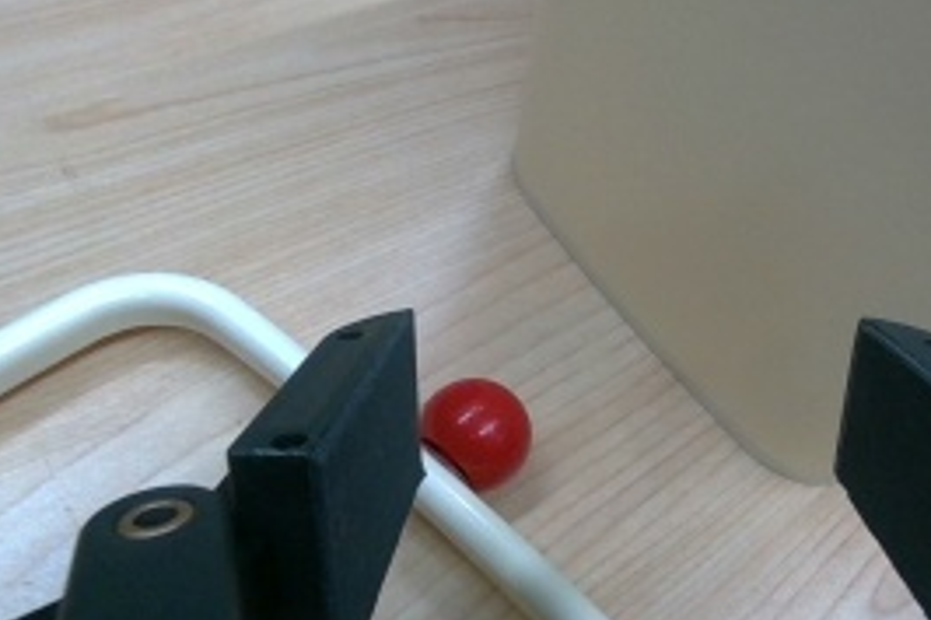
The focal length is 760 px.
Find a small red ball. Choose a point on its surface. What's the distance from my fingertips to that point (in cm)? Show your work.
Where the fingertips would meet: pixel (628, 397), depth ≈ 11.4 cm
Small red ball: pixel (477, 432), depth ≈ 16.0 cm
Ahead = object depth - fingertip depth = 16.0 - 11.4 = 4.6 cm
Right of the fingertips ≈ -2.8 cm
Down from the fingertips ≈ 1.0 cm
Straight-line distance = √(ahead² + right² + down²) = √(4.6² + (-2.8)² + 1.0²) = 5.5 cm
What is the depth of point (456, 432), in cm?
15.9
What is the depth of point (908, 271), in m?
0.137
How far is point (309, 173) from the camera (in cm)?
21.2
